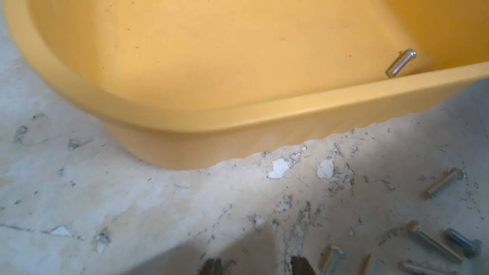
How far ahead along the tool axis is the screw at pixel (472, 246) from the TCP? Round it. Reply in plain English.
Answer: In the pointing direction, the distance still to close between the jaws and the screw at pixel (472, 246) is 4 cm.
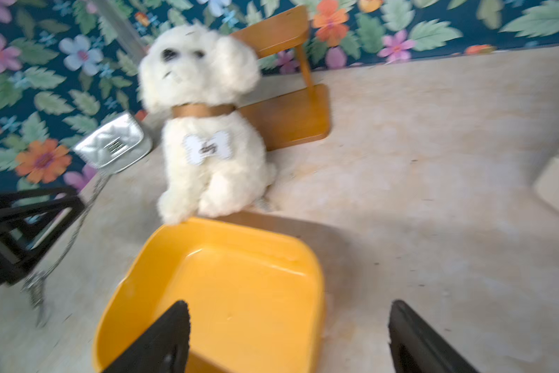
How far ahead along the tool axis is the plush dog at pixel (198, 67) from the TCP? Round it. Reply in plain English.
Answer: In the pointing direction, the distance still to close between the jaws and the plush dog at pixel (198, 67) is 23 cm.
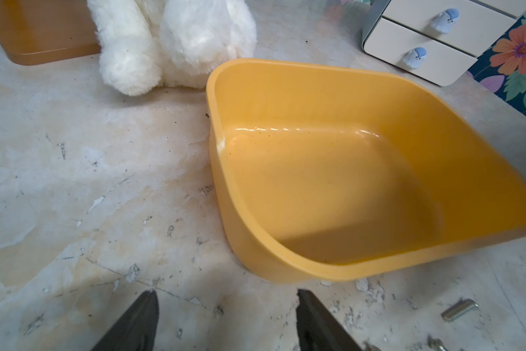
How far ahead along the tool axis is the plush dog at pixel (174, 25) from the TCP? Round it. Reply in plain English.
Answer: In the pointing direction, the distance still to close between the jaws and the plush dog at pixel (174, 25) is 10 cm.
